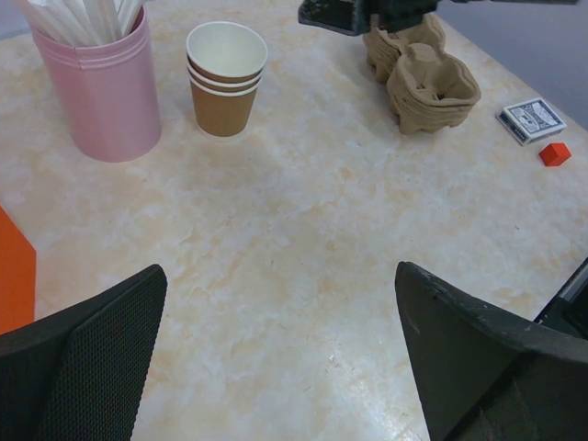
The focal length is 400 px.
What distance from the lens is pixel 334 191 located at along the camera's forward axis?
1.656 ft

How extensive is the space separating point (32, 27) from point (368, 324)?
16.45 inches

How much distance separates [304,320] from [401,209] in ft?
0.655

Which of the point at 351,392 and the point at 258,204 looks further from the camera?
the point at 258,204

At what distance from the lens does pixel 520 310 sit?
18.53 inches

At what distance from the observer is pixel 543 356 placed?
0.067 metres

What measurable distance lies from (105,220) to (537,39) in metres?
0.774

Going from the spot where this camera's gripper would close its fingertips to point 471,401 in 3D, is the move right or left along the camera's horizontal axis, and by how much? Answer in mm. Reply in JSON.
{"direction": "right", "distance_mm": 46}

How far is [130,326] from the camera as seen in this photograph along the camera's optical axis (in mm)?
112

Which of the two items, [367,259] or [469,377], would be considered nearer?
[469,377]

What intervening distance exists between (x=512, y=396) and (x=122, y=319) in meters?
0.093

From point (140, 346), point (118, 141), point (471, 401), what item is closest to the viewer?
point (471, 401)

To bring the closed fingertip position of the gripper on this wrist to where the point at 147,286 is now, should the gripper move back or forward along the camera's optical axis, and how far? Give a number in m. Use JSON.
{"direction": "back", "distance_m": 0.024}

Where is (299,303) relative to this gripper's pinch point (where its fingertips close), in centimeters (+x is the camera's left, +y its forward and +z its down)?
(-1.1, 27.2, 6.8)

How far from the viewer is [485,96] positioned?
66.7 cm

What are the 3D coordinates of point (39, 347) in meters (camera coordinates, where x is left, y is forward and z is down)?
(0.047, 0.071, 0.023)

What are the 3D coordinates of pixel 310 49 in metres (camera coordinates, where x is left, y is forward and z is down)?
(-0.025, 0.641, -0.277)

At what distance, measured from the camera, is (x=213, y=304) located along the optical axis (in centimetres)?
40.1

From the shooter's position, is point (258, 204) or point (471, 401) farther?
point (258, 204)

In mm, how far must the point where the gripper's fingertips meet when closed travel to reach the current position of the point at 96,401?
75

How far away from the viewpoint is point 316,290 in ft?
1.417

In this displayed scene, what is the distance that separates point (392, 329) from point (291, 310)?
0.111 metres

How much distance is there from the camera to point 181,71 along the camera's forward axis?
0.560m

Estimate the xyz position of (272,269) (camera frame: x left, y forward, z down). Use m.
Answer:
(0.024, 0.433, 0.053)

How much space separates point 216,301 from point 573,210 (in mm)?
513

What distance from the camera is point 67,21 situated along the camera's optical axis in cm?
31.0

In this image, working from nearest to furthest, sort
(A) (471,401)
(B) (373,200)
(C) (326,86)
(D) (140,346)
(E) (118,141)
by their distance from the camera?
(A) (471,401) < (D) (140,346) < (E) (118,141) < (B) (373,200) < (C) (326,86)
